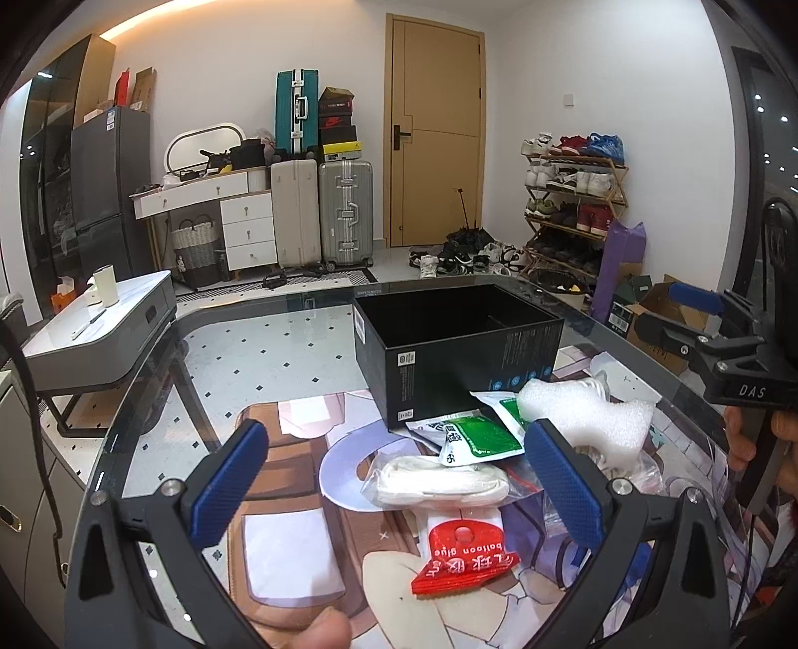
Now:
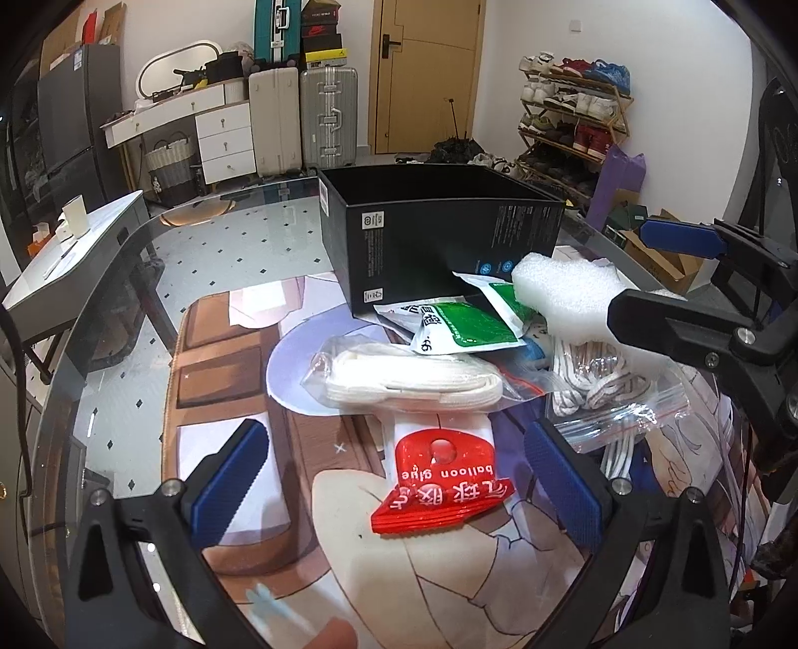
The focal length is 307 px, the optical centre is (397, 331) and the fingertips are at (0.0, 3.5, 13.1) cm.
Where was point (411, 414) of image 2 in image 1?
[440, 510]
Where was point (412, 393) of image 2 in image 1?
[442, 496]
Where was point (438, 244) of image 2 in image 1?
[457, 370]
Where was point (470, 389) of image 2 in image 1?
[484, 491]
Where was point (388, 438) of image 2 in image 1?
[422, 527]
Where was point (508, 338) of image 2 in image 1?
[515, 446]
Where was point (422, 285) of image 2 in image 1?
[444, 404]
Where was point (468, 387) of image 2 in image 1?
[482, 490]
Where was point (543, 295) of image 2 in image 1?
[539, 416]
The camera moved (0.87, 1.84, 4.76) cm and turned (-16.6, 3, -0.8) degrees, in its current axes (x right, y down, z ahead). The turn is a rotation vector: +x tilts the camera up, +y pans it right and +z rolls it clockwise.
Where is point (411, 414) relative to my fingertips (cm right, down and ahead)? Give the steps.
Same point in image 1: (440, 510)
Lens distortion: too large to triangulate
Depth ≈ 12.8 cm
Right of the camera = (x - centre x) · depth / focal length = (411 - 397) · 12.8 / 307 = 0.6 cm
Down from the camera = (y - centre y) · depth / focal length = (414 - 331) · 12.8 / 307 = 3.5 cm
From the fingertips = (right, down, depth) - fingertips = (0.6, 3.5, 12.8) - (0.0, 3.5, 13.1) = (0.6, 0.0, -0.3) cm
Is that point where the fingertips would close? yes
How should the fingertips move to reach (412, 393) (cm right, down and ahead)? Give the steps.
Same point in image 1: (442, 496)
Lens distortion: too large to triangulate
Depth ≈ 11.5 cm
Right of the camera = (x - centre x) · depth / focal length = (412 - 397) · 11.5 / 307 = 0.6 cm
Down from the camera = (y - centre y) · depth / focal length = (393 - 331) · 11.5 / 307 = 2.3 cm
From the fingertips = (right, down, depth) - fingertips = (0.6, 2.3, 11.5) - (0.0, 3.5, 13.1) = (0.6, -1.2, -1.6) cm
Is that point where the fingertips would close? maybe
